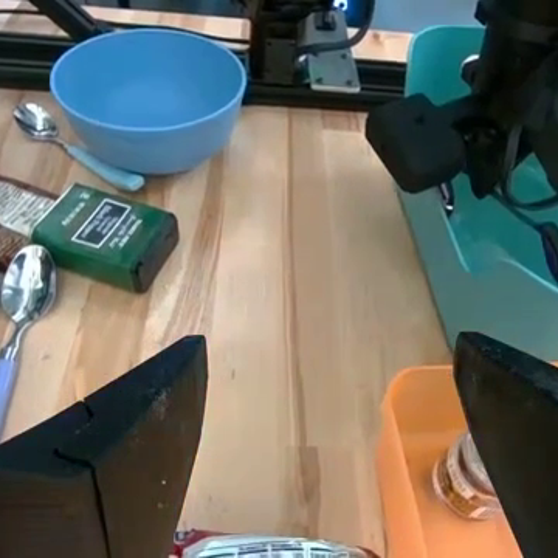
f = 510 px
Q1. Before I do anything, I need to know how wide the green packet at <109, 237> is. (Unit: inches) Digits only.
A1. 3.5

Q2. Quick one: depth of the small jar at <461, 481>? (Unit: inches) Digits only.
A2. 10.1

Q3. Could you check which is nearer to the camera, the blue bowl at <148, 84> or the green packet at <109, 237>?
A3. green packet

